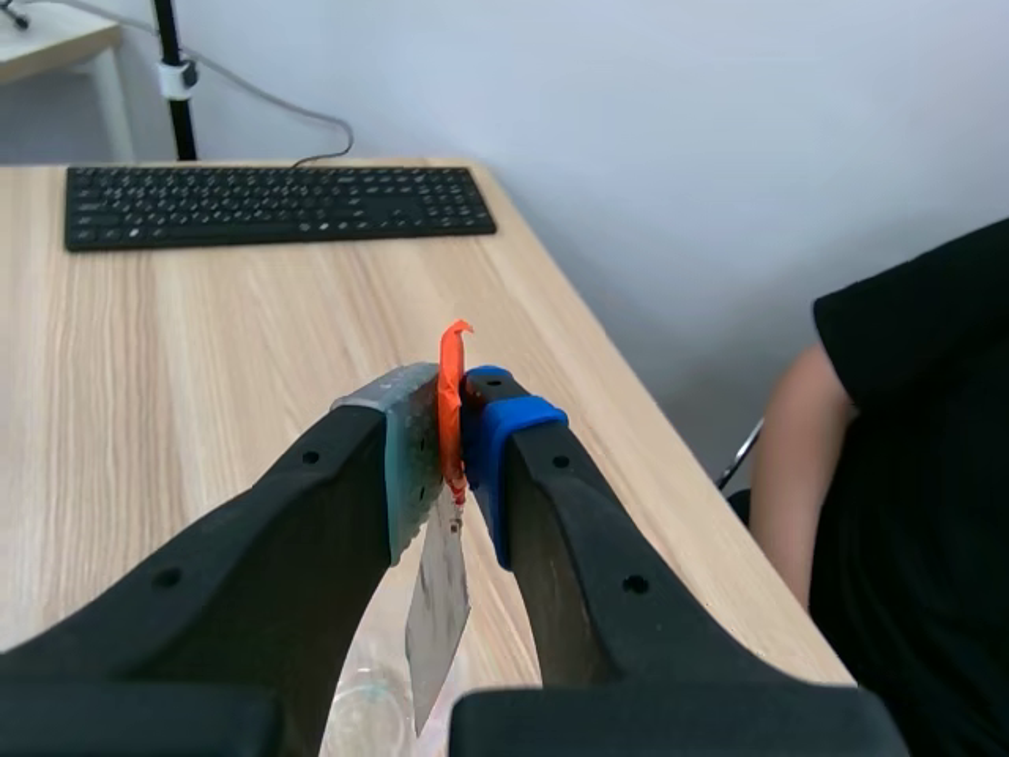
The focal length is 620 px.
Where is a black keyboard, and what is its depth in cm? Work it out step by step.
Pixel: (120, 208)
Edges: (67, 209), (487, 209)
Size in the image = 487 − 67 = 420 px
Physical size ≈ 40.7 cm
Distance = focal length × physical size / size in the image = 620 × 40.7 / 420 = 60.1 cm
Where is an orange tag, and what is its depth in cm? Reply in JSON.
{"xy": [450, 385], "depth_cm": 12.0}
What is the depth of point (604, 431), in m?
0.543
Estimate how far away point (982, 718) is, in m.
0.523
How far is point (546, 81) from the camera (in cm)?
70.7
